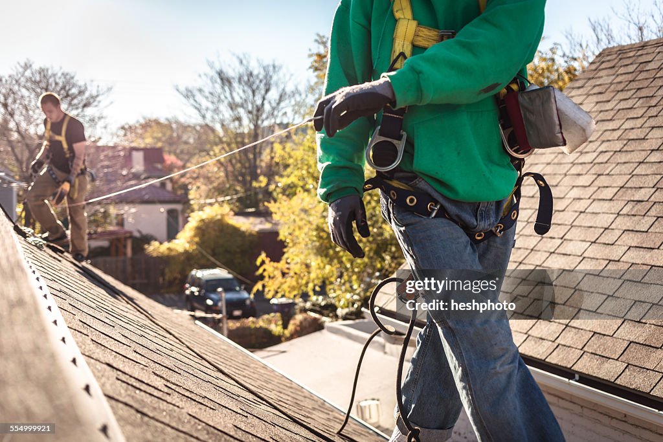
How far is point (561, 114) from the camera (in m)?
1.703
